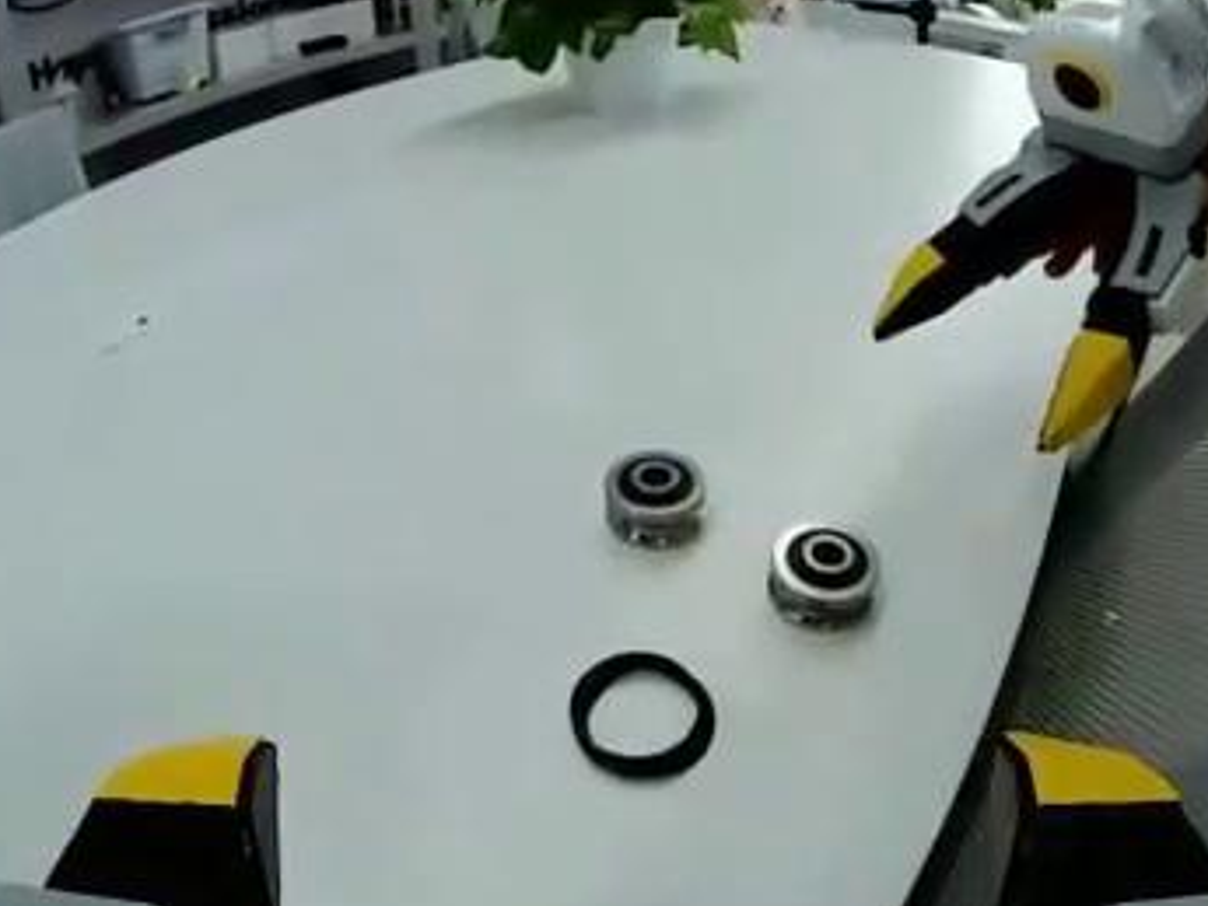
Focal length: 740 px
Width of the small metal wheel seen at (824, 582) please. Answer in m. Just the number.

0.041

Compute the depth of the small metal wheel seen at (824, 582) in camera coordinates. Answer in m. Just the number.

0.261

